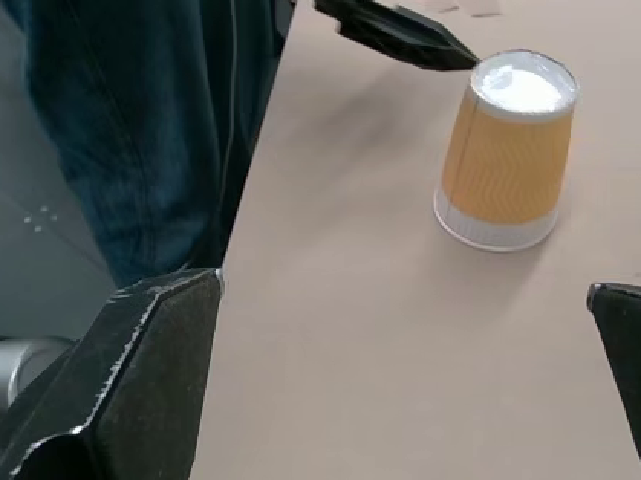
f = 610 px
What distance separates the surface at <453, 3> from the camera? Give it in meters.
0.493 meters
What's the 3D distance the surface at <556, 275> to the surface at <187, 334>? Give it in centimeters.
26.6 centimeters
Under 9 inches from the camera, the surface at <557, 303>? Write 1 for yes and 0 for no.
0
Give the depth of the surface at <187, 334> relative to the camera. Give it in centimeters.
8.4 centimeters
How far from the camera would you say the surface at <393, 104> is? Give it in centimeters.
40.7 centimeters
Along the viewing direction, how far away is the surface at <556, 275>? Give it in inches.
12.2 inches
